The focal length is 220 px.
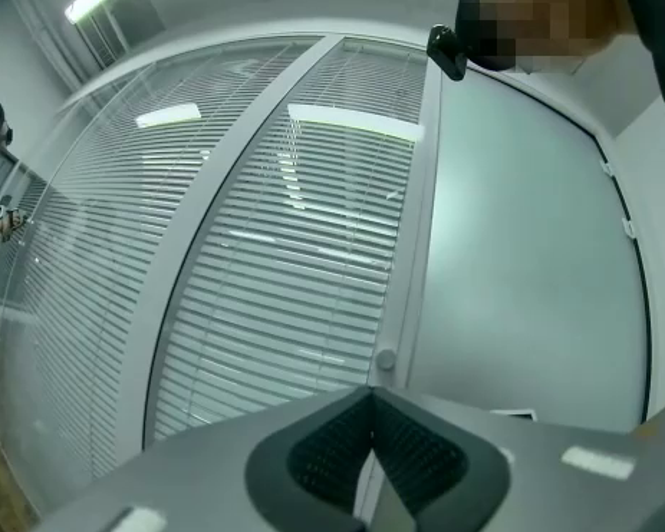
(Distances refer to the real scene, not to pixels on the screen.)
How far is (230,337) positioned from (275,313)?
87mm

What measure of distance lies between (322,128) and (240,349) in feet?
1.664

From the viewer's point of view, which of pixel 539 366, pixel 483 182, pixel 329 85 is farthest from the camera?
pixel 329 85

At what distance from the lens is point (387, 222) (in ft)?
1.270

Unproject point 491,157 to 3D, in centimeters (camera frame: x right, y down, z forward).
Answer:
(40.8, -30.5, 45.2)

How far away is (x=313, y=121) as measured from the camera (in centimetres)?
50.5

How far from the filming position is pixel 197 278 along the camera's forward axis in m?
0.383

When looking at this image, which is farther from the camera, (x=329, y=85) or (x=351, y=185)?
(x=329, y=85)

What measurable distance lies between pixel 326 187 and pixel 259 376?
14.25 inches

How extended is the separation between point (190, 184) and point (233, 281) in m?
0.281

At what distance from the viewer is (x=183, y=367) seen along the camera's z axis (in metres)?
0.330

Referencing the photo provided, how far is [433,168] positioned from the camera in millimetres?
421

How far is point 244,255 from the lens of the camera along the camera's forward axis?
390 millimetres

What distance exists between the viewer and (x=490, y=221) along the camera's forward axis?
1.265ft

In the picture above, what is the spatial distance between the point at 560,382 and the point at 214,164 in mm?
894

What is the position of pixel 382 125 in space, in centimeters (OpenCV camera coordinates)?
(11.1, -35.1, 48.1)

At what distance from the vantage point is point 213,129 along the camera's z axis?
538mm

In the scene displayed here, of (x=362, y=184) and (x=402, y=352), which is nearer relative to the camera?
(x=402, y=352)

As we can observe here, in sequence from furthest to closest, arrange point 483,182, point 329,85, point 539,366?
1. point 329,85
2. point 483,182
3. point 539,366

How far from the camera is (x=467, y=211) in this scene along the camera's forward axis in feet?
1.306

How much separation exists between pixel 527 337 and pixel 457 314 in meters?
0.163

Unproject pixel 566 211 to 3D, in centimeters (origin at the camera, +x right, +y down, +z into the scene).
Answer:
(62.1, -17.0, 37.8)
